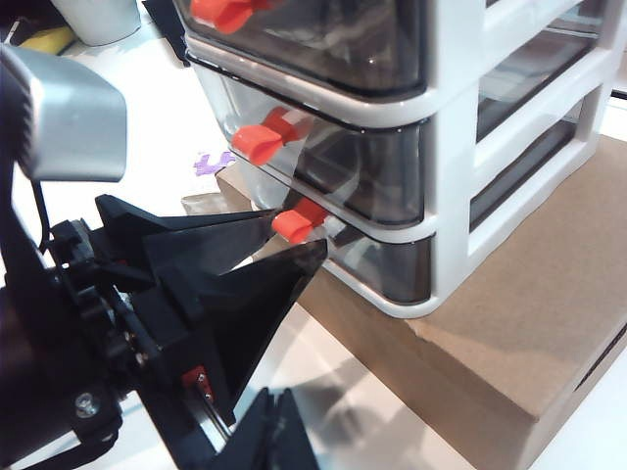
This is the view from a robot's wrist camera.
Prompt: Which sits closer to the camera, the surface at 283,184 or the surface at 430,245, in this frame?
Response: the surface at 430,245

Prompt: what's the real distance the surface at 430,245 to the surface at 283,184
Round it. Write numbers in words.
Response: seven centimetres

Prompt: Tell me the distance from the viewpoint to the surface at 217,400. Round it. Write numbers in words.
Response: fifteen centimetres

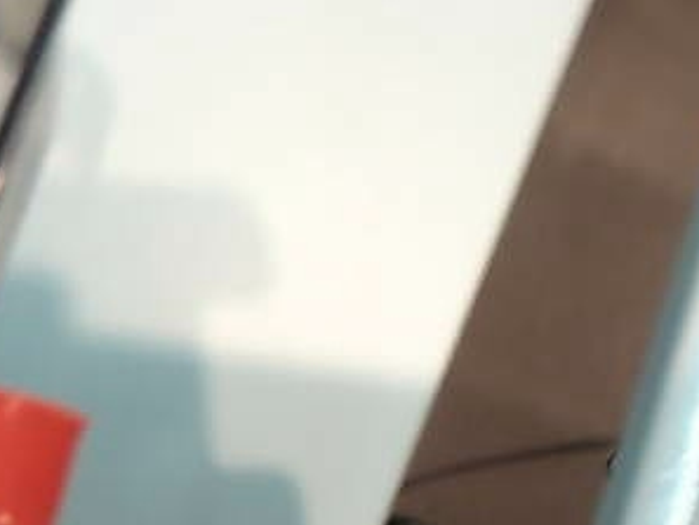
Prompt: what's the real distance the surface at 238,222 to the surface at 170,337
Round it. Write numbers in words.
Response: four centimetres

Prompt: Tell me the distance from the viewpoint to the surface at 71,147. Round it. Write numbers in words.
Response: twenty-six centimetres

